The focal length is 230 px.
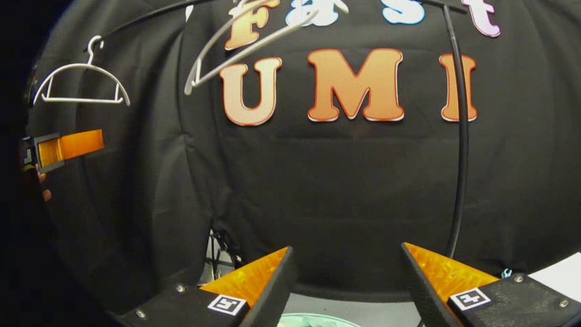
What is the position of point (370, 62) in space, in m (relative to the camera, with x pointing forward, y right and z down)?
(0.731, 0.294, -0.448)

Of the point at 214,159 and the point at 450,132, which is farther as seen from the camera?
the point at 214,159

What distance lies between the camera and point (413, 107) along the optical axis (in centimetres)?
71.6

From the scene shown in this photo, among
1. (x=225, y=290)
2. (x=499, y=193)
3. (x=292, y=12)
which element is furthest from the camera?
(x=292, y=12)

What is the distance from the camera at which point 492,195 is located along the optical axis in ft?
2.151

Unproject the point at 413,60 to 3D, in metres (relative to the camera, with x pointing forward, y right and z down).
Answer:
(0.681, 0.469, -0.466)

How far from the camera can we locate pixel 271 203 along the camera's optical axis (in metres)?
1.007

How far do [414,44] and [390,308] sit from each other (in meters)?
1.481

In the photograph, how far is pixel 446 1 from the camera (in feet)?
1.831

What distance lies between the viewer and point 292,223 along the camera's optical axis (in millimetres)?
988

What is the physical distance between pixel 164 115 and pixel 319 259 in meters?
1.125

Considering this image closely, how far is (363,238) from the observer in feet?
2.900

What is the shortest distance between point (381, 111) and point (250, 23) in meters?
0.849

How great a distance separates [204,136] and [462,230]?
1.341m

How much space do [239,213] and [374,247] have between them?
0.681 metres

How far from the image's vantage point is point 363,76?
75.0 centimetres

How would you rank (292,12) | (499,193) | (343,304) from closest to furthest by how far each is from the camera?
(499,193), (292,12), (343,304)

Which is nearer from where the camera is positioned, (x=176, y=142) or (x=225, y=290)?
(x=225, y=290)

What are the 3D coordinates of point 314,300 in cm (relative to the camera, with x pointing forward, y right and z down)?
(103.6, 7.6, 89.6)

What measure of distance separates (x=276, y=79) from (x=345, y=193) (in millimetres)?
620

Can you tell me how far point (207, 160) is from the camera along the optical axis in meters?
1.087

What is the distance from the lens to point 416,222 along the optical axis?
0.788 meters

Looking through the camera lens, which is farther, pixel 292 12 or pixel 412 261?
pixel 292 12
